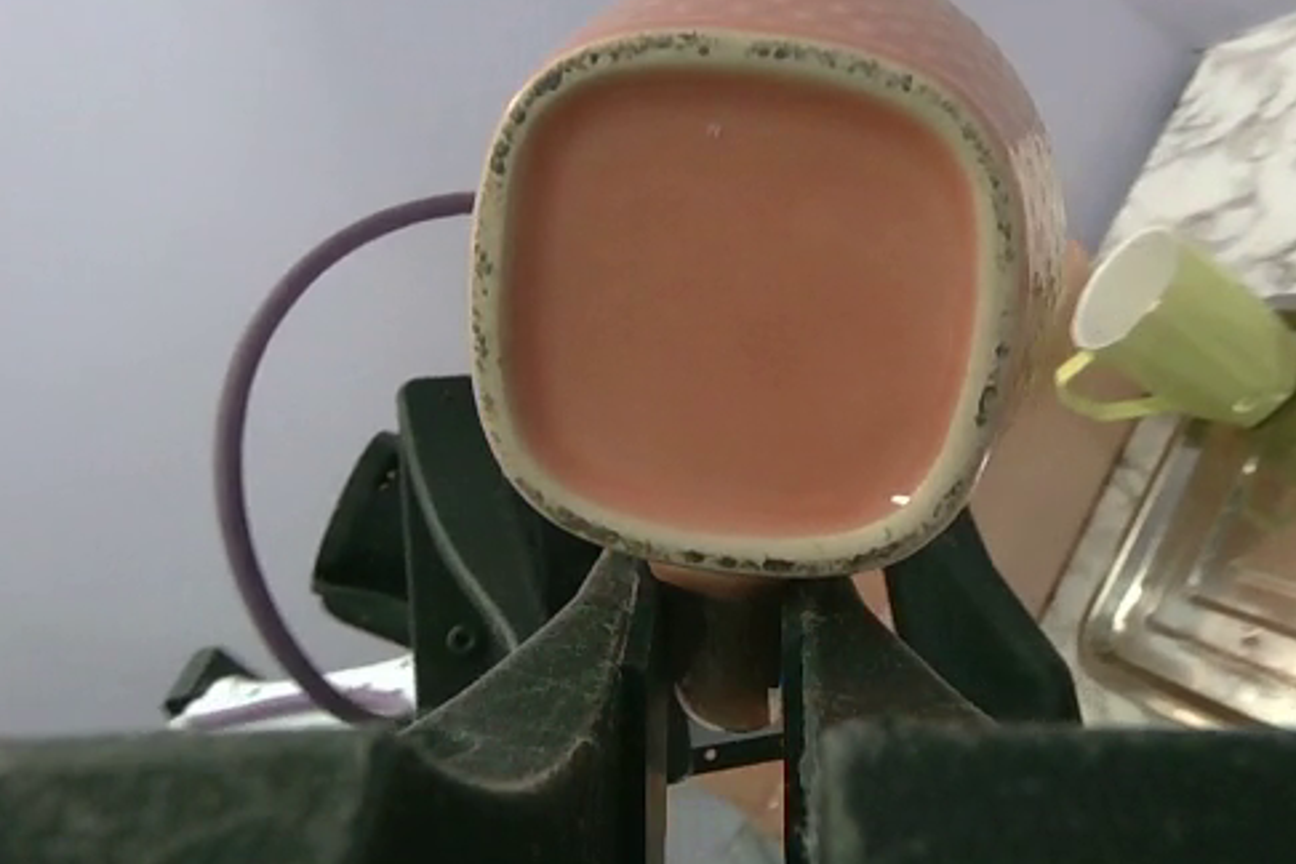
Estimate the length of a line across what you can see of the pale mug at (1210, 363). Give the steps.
Real size ~ 12.7 cm
Endpoints: (1080, 298), (1283, 400)
Size in the image = sqrt((1283 - 1080)**2 + (400 - 298)**2) = 227 px
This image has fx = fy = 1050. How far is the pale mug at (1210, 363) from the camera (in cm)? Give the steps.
Depth = focal length * real size / size in the image = 1050 * 12.7 / 227 = 58.7 cm
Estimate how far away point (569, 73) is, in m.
0.09
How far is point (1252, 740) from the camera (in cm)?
3.4
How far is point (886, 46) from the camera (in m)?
0.09
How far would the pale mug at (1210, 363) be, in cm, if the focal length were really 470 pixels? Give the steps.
Depth = focal length * real size / size in the image = 470 * 12.7 / 227 = 26.3 cm
